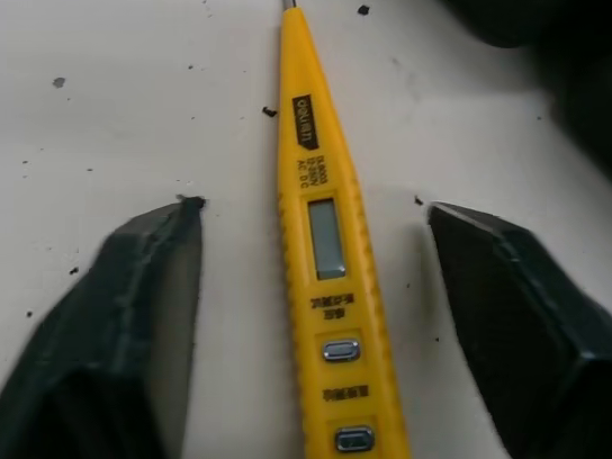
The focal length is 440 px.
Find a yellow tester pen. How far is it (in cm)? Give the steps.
Position in the image: (323, 255)
Edge pixels: (283, 230), (366, 220)
Size in the image = sqrt((366 - 283)**2 + (230 - 220)**2) = 84 px
Physical size ~ 1.8 cm
Depth = focal length * physical size / size in the image = 440 * 1.8 / 84 = 9.4 cm
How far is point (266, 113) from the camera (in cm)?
12.2
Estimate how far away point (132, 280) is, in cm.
6.3
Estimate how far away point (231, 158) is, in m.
0.12
